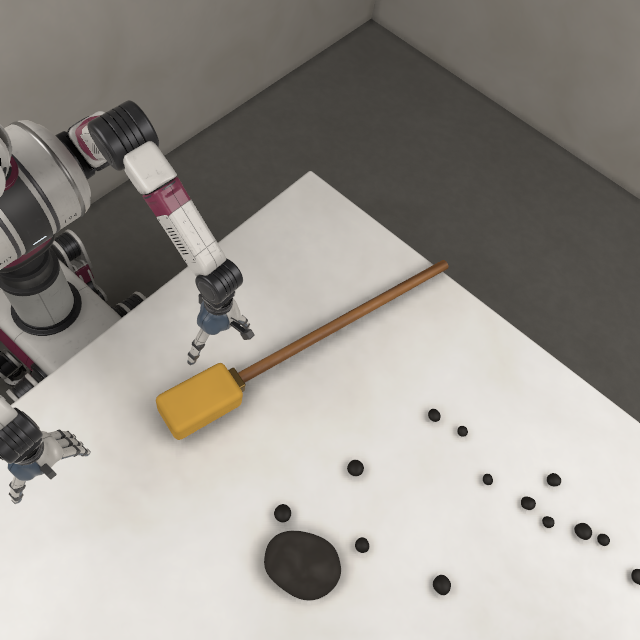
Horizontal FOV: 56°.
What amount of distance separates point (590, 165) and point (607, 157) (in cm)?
10.5

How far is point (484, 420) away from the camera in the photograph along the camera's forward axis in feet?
5.312

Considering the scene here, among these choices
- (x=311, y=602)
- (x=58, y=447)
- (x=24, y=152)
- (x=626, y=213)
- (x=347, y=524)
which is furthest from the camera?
(x=626, y=213)

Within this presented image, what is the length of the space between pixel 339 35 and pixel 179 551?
9.677ft

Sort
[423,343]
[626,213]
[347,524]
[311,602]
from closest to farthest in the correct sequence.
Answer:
[311,602] < [347,524] < [423,343] < [626,213]

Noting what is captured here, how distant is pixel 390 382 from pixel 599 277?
1702 mm

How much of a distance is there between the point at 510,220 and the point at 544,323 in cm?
56.7

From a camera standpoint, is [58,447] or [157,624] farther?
[157,624]

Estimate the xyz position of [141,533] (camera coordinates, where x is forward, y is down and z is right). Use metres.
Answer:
(1.373, 0.485, -0.405)

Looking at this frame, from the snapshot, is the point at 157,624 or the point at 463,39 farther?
the point at 463,39

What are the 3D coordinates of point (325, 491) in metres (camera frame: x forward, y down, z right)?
(1.474, 0.418, 0.013)

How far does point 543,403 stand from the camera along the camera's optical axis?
166.7cm

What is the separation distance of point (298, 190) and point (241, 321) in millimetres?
693

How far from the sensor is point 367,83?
326.9 centimetres

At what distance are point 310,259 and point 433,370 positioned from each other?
482 mm

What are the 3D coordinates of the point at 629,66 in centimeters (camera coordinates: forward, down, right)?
(275.0, -115.3, 140.8)

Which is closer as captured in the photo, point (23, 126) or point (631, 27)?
point (23, 126)

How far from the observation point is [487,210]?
116.40 inches

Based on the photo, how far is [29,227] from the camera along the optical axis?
124.3cm

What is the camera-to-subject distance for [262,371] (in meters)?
1.554

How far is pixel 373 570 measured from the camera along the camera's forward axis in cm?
140.3

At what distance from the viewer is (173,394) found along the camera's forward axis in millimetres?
1449

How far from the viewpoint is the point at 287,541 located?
4.460ft
